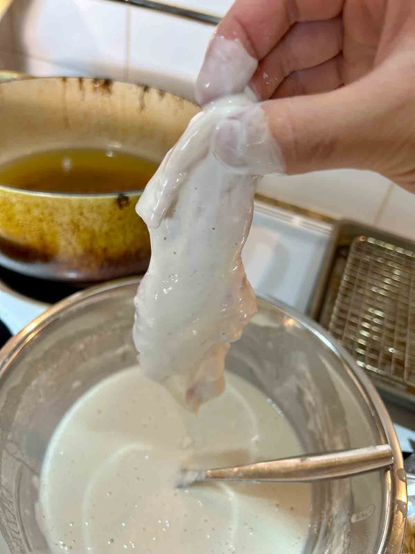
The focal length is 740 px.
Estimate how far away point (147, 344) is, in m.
0.320
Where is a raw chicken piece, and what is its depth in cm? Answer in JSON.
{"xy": [195, 263], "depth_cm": 29.3}
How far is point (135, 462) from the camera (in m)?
0.347
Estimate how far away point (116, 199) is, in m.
0.336
